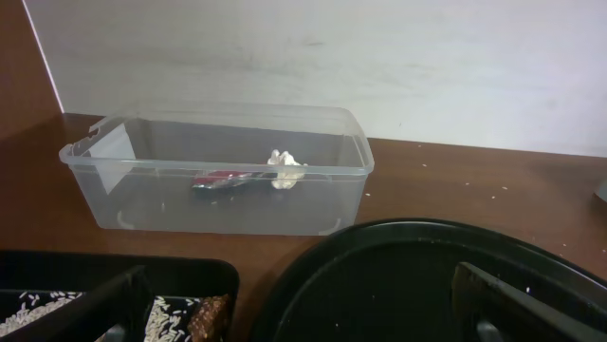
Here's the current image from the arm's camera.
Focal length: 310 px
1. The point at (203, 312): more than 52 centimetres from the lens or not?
No.
